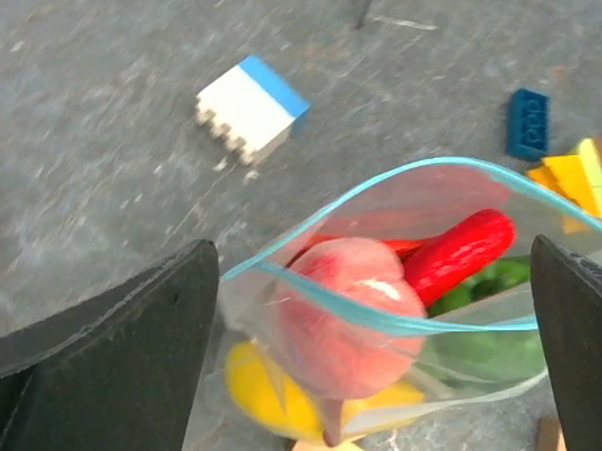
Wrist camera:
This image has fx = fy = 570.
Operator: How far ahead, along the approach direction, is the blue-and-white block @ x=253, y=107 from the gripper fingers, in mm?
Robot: About 239 mm
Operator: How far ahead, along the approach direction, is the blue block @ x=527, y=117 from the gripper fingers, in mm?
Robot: About 298 mm
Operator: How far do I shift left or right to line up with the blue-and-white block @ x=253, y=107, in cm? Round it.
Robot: 9 cm to the left
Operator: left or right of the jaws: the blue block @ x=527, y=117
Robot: Right
